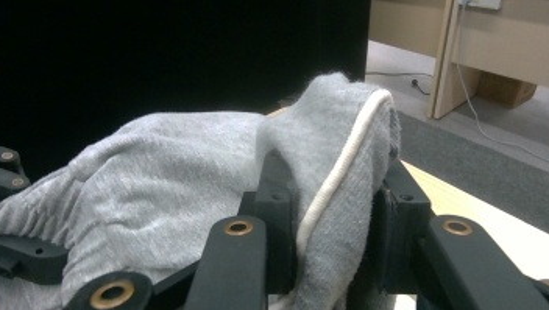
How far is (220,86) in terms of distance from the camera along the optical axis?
47.39 inches

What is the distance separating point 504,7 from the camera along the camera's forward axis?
1303 mm

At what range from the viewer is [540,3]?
3.959ft

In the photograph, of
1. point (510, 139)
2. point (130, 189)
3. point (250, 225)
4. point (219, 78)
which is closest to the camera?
point (250, 225)

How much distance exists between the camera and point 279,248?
78 mm

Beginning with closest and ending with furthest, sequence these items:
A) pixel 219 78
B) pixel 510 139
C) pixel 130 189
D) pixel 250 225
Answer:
pixel 250 225 → pixel 130 189 → pixel 219 78 → pixel 510 139

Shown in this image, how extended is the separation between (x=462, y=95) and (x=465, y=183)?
642 mm

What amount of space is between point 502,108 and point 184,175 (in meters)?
2.095

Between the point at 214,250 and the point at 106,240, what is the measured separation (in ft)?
0.292

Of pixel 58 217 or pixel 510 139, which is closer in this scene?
pixel 58 217

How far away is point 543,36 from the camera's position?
4.084ft

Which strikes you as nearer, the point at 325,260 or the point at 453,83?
the point at 325,260

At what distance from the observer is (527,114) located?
170.7 centimetres

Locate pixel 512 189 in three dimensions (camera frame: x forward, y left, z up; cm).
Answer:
(133.2, -98.0, -14.2)

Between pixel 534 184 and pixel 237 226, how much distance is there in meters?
1.668

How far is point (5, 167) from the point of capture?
19.7 centimetres

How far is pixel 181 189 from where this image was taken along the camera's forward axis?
14.6cm

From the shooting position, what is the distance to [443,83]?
1663mm

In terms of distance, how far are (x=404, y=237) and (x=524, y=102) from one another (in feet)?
7.303

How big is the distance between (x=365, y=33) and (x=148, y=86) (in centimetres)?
99.2

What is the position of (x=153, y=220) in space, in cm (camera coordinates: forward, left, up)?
(13.7, 4.7, -2.6)

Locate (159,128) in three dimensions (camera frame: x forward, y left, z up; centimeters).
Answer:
(17.6, 5.8, 1.4)

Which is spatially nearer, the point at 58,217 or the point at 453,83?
the point at 58,217
